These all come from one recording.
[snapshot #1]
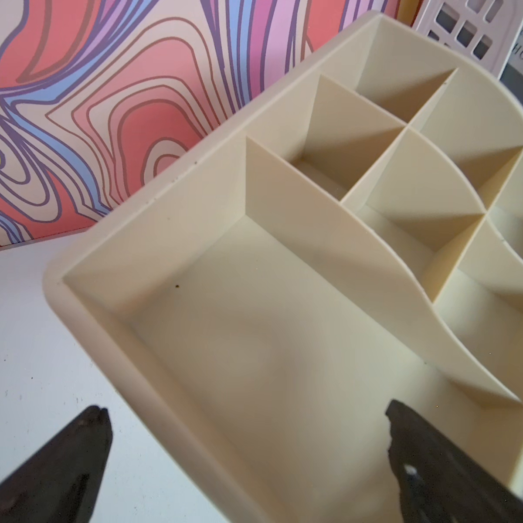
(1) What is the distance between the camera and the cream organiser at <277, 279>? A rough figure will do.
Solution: 15 cm
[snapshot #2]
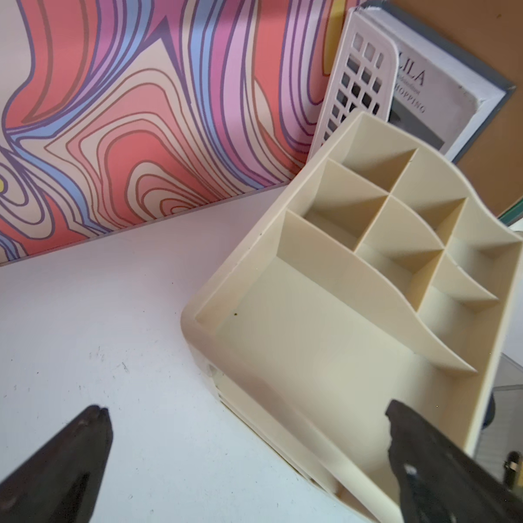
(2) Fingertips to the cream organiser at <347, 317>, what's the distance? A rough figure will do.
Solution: 13 cm
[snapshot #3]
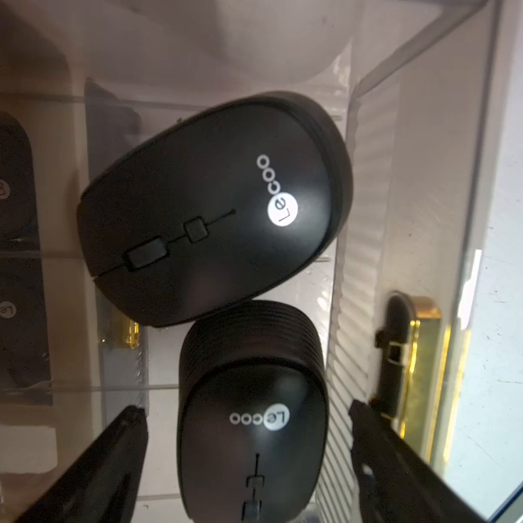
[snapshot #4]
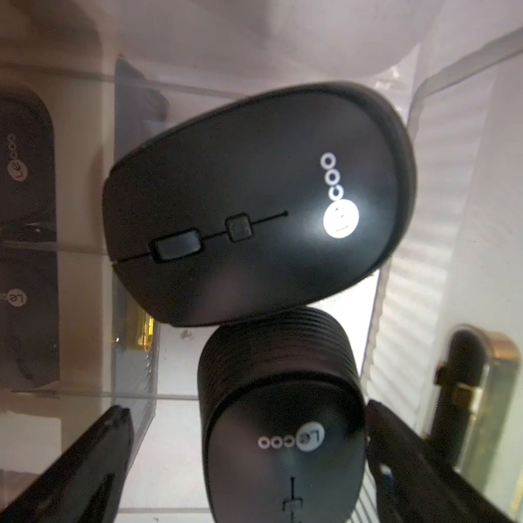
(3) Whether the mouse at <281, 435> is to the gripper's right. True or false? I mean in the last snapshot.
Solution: true
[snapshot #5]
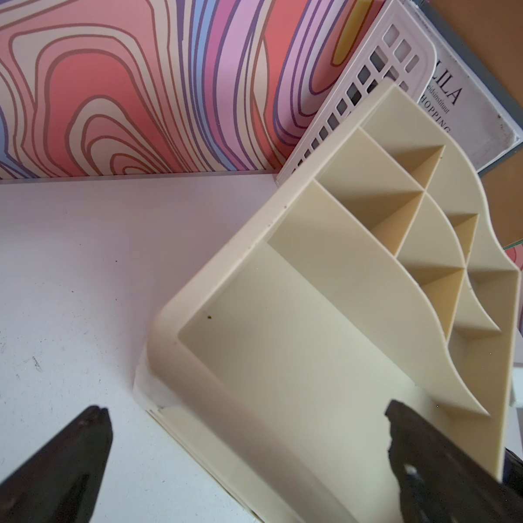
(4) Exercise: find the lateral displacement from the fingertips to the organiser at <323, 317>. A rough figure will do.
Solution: right 4 cm
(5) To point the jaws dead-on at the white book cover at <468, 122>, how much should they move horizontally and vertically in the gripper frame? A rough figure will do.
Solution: right 20 cm / up 7 cm
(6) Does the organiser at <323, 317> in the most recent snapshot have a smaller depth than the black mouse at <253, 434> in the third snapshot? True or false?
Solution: false
